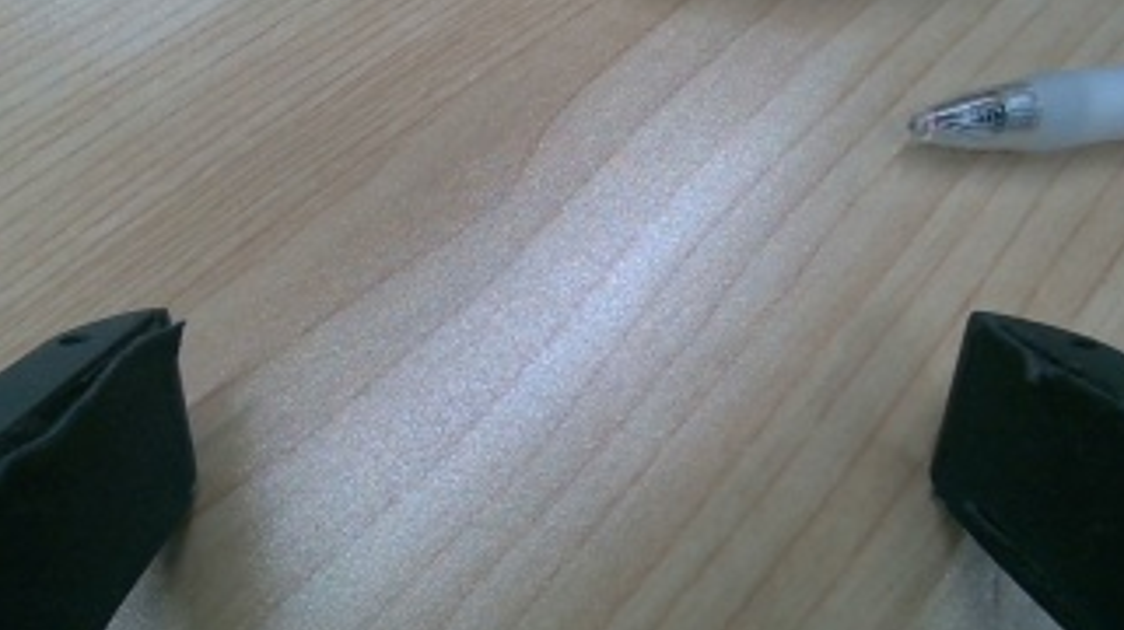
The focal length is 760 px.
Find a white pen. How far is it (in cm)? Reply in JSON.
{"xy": [1062, 110], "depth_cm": 10.9}
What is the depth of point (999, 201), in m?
0.113
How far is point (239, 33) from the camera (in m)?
0.124
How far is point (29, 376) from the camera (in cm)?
6.7
